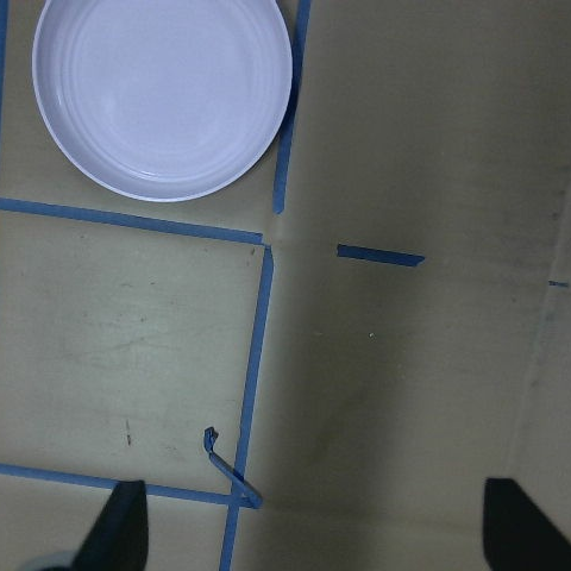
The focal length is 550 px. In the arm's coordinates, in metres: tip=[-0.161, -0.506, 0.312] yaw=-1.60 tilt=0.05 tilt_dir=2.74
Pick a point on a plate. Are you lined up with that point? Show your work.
Plate: pixel (162, 94)
Where the gripper would land: (296, 299)
Gap right in the image ≈ -0.107 m
Gap up in the image ≈ 0.170 m
Image right, in the arm's axes = (cos(yaw), sin(yaw)) = (cos(-1.60), sin(-1.60)) = (-0.029, -1.000)
Image up, in the arm's axes = (-sin(yaw), cos(yaw)) = (1.000, -0.029)
Move = gap right × image right + gap up × image up = -0.107 × (-0.029, -1.000) + 0.170 × (1.000, -0.029) = (0.173, 0.102) m
New position = tip + move = (-0.161, -0.506) + (0.173, 0.102) = (0.012, -0.404) m
Distance to move = √(0.173² + 0.102²) = 0.201 m
Lined up (within 0.02 m)? 0.201 ≥ 0.02, so no
